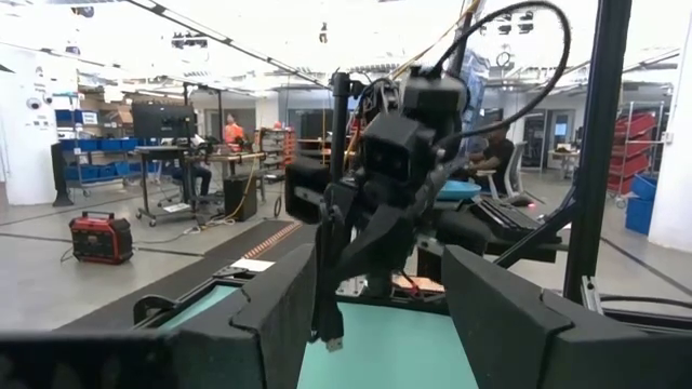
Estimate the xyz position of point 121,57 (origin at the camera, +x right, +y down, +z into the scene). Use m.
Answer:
(-3.403, -2.093, 5.187)

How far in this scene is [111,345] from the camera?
3.4 cm

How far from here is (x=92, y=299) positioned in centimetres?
269.0

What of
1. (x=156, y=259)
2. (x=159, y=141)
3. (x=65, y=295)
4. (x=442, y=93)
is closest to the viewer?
(x=442, y=93)

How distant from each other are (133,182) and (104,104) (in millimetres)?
1258

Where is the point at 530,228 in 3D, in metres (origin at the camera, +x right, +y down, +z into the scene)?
(0.473, 0.081, 0.911)

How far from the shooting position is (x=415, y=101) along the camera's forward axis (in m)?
0.322

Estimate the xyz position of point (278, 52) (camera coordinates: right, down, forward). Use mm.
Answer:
(-1080, -2219, 5331)

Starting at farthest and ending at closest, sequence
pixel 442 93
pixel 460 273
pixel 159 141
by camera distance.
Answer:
1. pixel 159 141
2. pixel 442 93
3. pixel 460 273

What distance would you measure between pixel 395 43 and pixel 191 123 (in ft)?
10.064

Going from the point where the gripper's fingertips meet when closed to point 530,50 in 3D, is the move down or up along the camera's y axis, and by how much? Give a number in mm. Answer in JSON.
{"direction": "up", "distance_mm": 2102}

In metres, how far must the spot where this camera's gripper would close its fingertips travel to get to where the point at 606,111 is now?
0.531

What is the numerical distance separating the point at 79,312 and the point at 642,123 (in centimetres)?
581.6

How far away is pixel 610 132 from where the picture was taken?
1.635ft

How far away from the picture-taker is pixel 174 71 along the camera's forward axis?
5415mm

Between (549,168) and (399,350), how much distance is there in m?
5.394

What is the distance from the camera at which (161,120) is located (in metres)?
4.344

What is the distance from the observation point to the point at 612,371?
46 mm

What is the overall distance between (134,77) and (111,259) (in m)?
3.306

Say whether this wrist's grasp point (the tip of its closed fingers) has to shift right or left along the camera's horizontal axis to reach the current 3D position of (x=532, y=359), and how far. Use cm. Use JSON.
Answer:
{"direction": "right", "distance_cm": 2.3}

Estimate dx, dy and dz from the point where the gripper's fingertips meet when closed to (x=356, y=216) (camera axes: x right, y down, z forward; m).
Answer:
(-0.004, -0.003, 0.191)

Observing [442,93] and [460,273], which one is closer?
[460,273]

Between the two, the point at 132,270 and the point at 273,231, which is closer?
the point at 132,270

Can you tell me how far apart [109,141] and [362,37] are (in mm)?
4057

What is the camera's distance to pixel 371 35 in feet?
16.576

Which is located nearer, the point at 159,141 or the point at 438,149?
the point at 438,149

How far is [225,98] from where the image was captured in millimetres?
5660
